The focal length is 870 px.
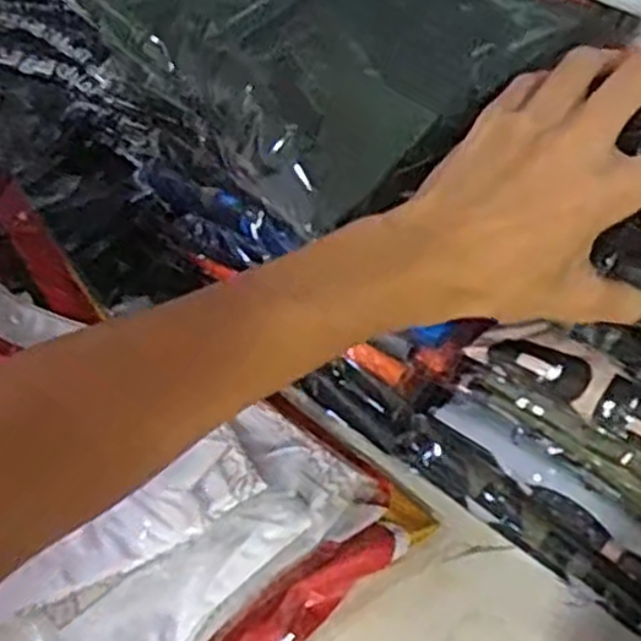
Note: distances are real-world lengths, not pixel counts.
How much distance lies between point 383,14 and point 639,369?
0.786ft

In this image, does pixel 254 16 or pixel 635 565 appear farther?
pixel 635 565

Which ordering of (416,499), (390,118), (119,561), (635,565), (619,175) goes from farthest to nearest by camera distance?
(416,499) → (635,565) → (119,561) → (390,118) → (619,175)

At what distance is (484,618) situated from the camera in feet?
1.913

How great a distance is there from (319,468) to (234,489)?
62 mm

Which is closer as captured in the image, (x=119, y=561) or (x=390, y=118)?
(x=390, y=118)

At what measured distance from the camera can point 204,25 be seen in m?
0.443

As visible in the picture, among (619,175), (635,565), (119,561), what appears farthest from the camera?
(635,565)

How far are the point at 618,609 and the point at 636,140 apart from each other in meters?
0.336

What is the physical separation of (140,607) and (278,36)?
318 mm

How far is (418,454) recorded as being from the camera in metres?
0.642

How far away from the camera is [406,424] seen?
0.634 metres

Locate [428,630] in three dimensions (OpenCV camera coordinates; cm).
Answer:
(6.8, 19.8, 57.1)

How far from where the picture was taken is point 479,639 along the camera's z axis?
573 millimetres

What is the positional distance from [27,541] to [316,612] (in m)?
0.311

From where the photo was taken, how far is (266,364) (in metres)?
0.324

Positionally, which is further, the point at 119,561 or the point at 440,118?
the point at 119,561

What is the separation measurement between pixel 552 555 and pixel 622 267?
27.0 cm

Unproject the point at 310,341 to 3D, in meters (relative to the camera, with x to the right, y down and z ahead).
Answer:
(-0.004, 0.008, 0.334)

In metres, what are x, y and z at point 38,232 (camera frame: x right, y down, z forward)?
(-0.189, -0.059, 0.566)

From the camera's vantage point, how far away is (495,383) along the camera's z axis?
1.887 feet

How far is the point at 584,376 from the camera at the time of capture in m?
0.518

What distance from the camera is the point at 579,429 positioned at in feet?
1.767
